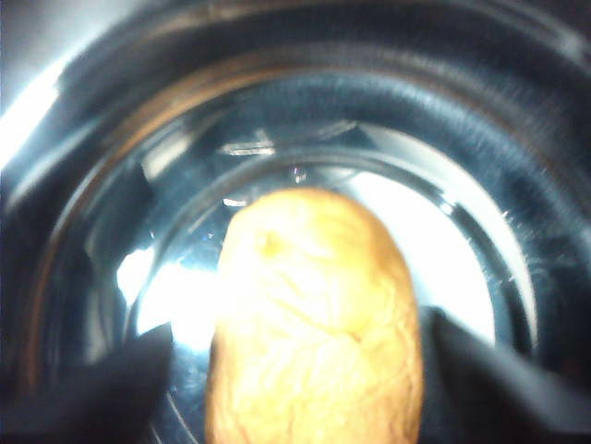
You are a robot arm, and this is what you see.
Is it the spot at pixel [287, 185] or the spot at pixel [94, 176] that's farther from the camera?
A) the spot at pixel [94, 176]
B) the spot at pixel [287, 185]
B
Tell me which of the spot at pixel [473, 334] and the spot at pixel [472, 306] sits nearer to the lens.
A) the spot at pixel [473, 334]
B) the spot at pixel [472, 306]
A
How far do you reckon the spot at pixel [287, 185] is from the spot at pixel [94, 176]?
A) 4.0 cm
B) 2.8 cm
C) 5.8 cm
D) 8.4 cm
C
Along the viewing direction, how far away is the spot at pixel [199, 144]?
A) 25.8 cm
B) 6.3 cm
C) 12.7 cm
D) 3.1 cm
C
Guess how far the spot at pixel [401, 238] is from the lens.
A) 7.6 cm
B) 4.0 cm
C) 14.3 cm
C
